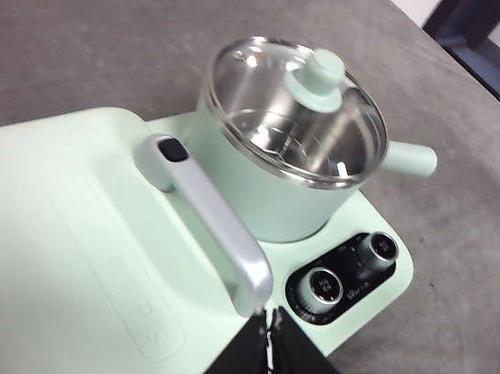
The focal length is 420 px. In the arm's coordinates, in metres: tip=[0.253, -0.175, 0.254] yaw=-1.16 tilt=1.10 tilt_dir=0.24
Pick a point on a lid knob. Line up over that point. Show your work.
Lid knob: at (313, 85)
Going straight down, the gripper lands: below the picture
Gap right in the picture: about 0.046 m
Gap up in the picture: about 0.218 m
Picture right, in the arm's axes = (cos(yaw), sin(yaw)) = (cos(-1.16), sin(-1.16)) = (0.399, -0.917)
Picture up, in the arm's axes = (-sin(yaw), cos(yaw)) = (0.917, 0.399)
Move = gap right * picture right + gap up * picture up = 0.046 * (0.399, -0.917) + 0.218 * (0.917, 0.399) = (0.218, 0.045) m
New position = tip + move = (0.253, -0.175) + (0.218, 0.045) = (0.471, -0.130) m
Length of the move = sqrt(0.218^2 + 0.045^2) = 0.223 m
Lined up before moving (within 0.02 m)? 0.223 >= 0.02, so no
